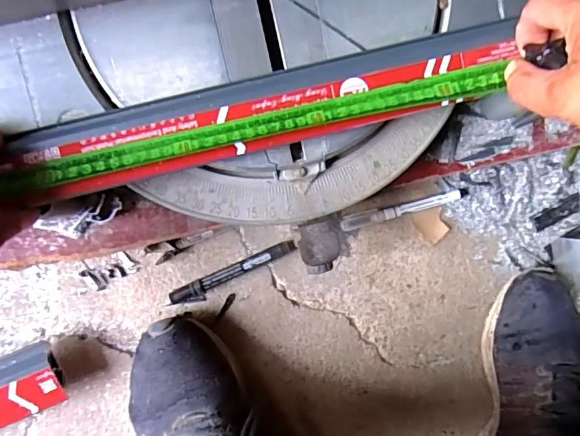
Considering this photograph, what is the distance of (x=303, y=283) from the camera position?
1.660ft

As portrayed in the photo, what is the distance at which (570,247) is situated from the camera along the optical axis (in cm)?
50.3

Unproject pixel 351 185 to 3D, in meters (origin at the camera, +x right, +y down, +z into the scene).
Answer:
(0.052, -0.028, 0.407)

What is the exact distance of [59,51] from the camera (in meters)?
0.36

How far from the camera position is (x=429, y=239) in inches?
20.29

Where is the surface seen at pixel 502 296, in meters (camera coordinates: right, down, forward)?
(0.231, 0.085, 0.521)

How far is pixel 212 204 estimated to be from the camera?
1.302ft

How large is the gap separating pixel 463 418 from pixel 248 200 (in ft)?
1.20

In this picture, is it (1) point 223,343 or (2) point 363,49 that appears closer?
(2) point 363,49

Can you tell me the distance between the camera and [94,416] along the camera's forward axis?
0.49m

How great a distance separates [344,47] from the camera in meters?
0.38

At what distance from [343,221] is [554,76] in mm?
244

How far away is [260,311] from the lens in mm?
503

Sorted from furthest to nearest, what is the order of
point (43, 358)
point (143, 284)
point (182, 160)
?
1. point (143, 284)
2. point (43, 358)
3. point (182, 160)

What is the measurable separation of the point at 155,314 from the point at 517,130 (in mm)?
405

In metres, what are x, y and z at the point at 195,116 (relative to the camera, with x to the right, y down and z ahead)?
(-0.069, -0.074, 0.351)

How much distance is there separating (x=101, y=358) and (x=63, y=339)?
42 millimetres

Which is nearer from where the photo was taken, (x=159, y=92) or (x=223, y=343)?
(x=159, y=92)

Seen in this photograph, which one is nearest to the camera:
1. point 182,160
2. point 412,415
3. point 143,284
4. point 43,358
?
point 182,160

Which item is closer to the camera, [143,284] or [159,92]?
[159,92]

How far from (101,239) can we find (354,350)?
28.4 centimetres

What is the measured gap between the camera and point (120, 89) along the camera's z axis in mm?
363

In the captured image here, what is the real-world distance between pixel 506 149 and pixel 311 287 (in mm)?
241
